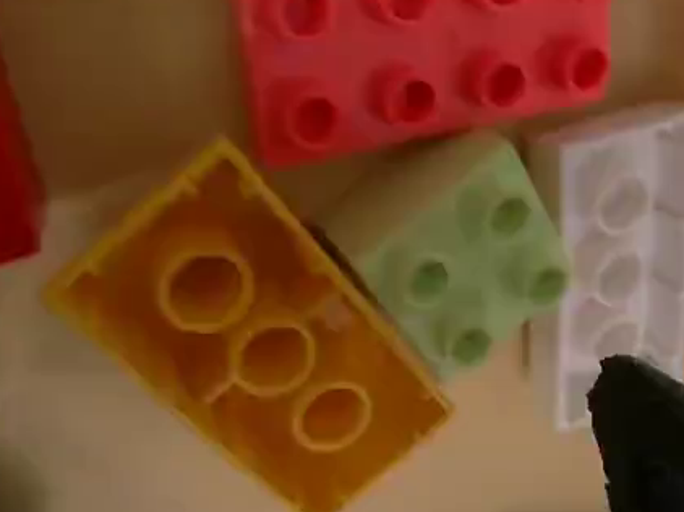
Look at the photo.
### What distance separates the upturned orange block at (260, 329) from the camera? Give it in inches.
Around 3.7 in.

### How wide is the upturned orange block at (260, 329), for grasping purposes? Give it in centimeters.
Around 3.2 cm.

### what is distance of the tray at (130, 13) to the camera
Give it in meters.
Around 0.097 m.

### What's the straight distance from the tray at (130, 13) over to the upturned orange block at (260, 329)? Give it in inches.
Around 2.0 in.

